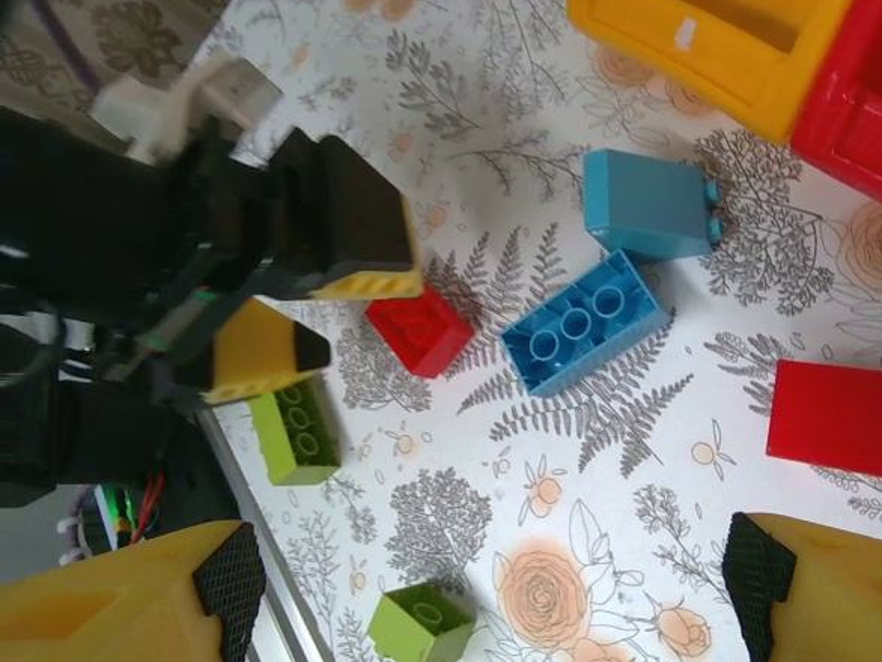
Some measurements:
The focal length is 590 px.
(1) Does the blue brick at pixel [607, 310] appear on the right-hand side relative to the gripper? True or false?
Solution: true
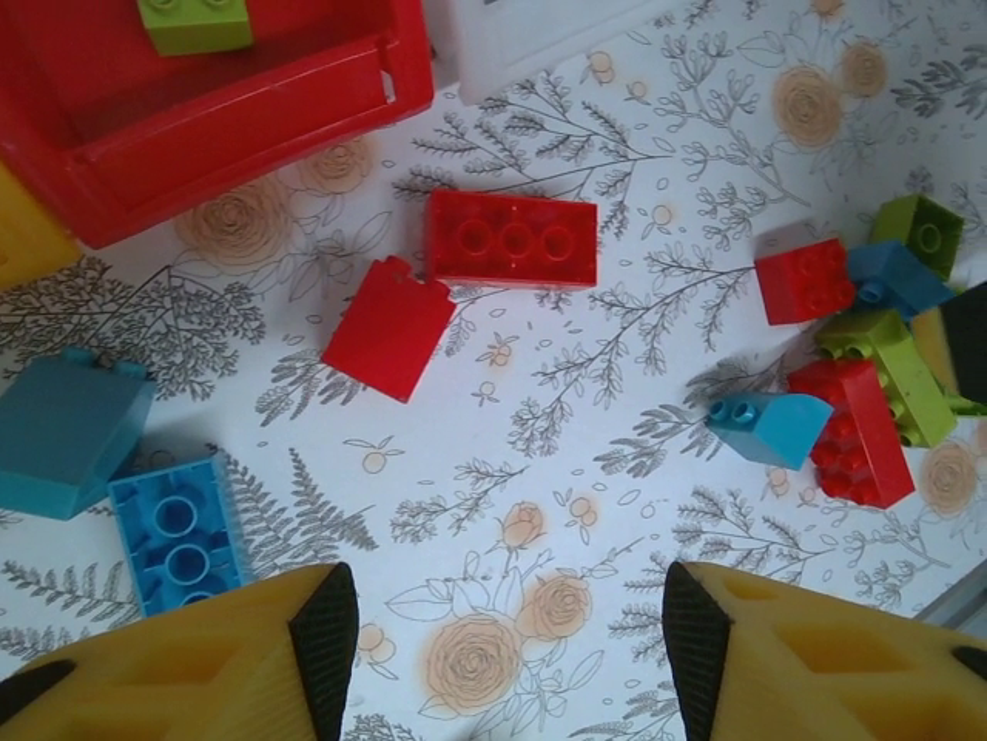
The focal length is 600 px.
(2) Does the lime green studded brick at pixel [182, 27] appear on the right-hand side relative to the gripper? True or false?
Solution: false
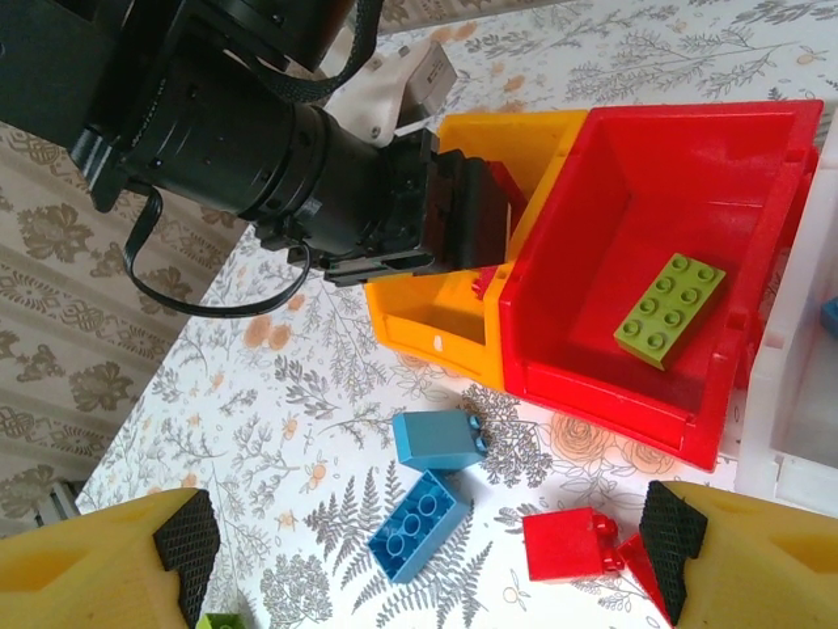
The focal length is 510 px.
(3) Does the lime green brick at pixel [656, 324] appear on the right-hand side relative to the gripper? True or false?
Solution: true
